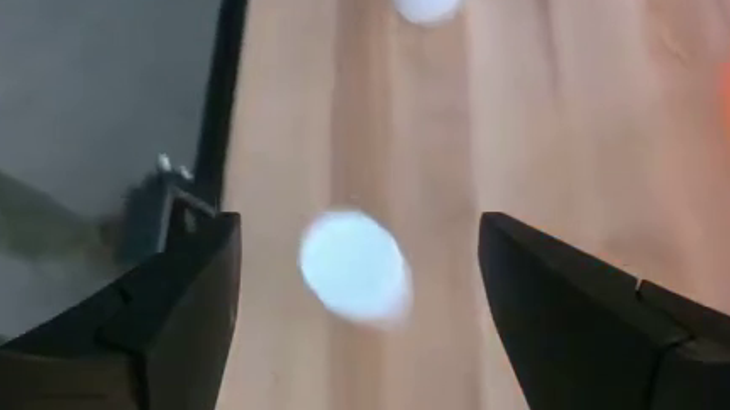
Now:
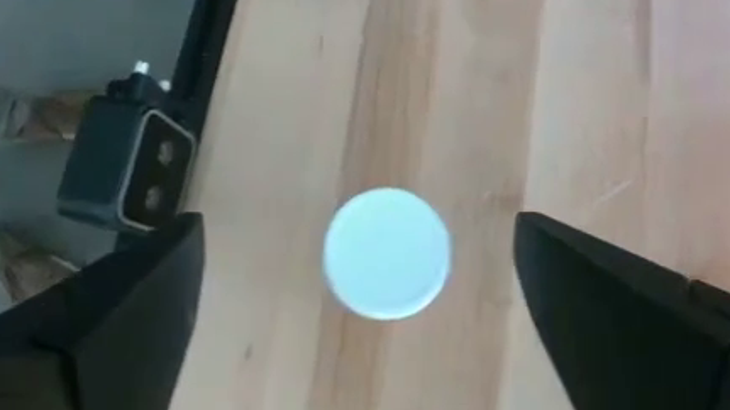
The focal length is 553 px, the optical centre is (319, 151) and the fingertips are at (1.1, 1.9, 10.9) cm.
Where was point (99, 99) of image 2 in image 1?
[136, 191]
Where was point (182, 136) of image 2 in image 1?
[202, 213]
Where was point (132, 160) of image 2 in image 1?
[165, 230]
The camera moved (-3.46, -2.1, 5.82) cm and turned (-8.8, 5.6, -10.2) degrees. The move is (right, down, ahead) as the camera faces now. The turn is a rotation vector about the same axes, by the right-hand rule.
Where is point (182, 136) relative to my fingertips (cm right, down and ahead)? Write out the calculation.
In image 1: (202, 213)
Lens distortion: small
Corrected for the turn = (202, 213) rotated by (8.8, -5.6, 10.2) degrees = (143, 102)
Disparity in x = 143 - 182 = -39 px
Pixels from centre = 143 - 319 = -176 px
Depth = (focal length * move right - pixels from centre * move ahead) / disparity = (553 * (-3.46) - (-176) * 5.82) / (-39) = (-1913.38 - (-1024.32)) / (-39) = -889.06 / (-39) = 22.8 cm
Right of the camera = (x - centre x) * depth / focal length = (182 - 319) * 22.8 / 553 = -5.6 cm
Down from the camera = (y - centre y) * depth / focal length = (136 - 151) * 22.8 / 553 = -0.6 cm
Offset = (right, down, depth) - fingertips = (-5.6, -0.6, 22.8) - (1.1, 1.9, 10.9) = (-6.7, -2.5, 11.9) cm
Between the fingers? no
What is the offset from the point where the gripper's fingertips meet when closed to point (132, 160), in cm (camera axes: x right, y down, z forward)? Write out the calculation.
In image 1: (165, 230)
Lens distortion: small
Corrected for the turn = (165, 230) rotated by (8.8, -5.6, 10.2) degrees = (102, 112)
Disparity in y = 112 - 160 = -48 px
Pixels from centre = 112 - 151 = -39 px
Depth = (focal length * move down - pixels from centre * move ahead) / disparity = (553 * (-2.1) - (-39) * 5.82) / (-48) = (-1161.3 - (-226.98)) / (-48) = -934.32 / (-48) = 19.5 cm
Right of the camera = (x - centre x) * depth / focal length = (132 - 319) * 19.5 / 553 = -6.6 cm
Down from the camera = (y - centre y) * depth / focal length = (160 - 151) * 19.5 / 553 = 0.3 cm
Offset = (right, down, depth) - fingertips = (-6.6, 0.3, 19.5) - (1.1, 1.9, 10.9) = (-7.7, -1.6, 8.6) cm
Between the fingers? no
